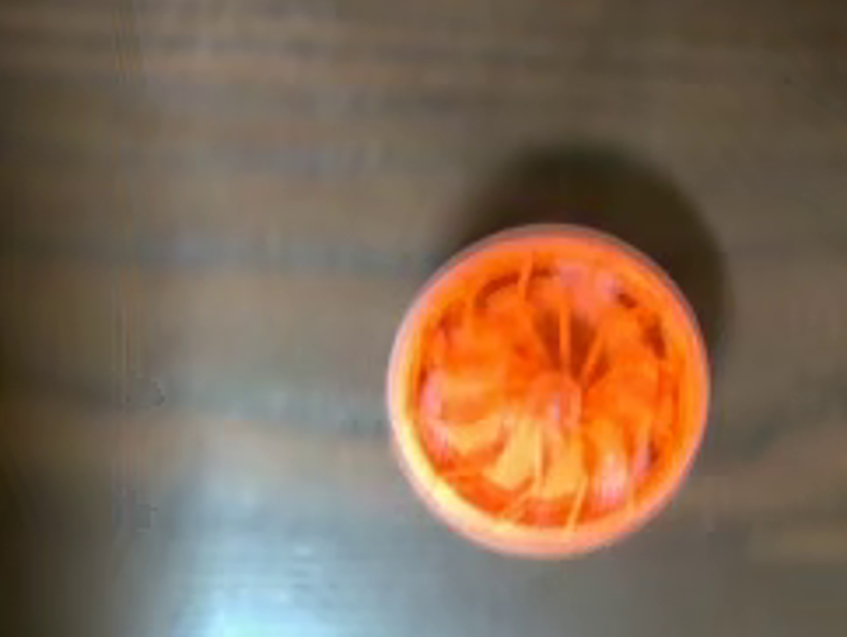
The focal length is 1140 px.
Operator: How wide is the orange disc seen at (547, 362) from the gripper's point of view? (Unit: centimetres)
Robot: 5.1 centimetres.
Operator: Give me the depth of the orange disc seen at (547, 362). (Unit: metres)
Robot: 0.181 metres.
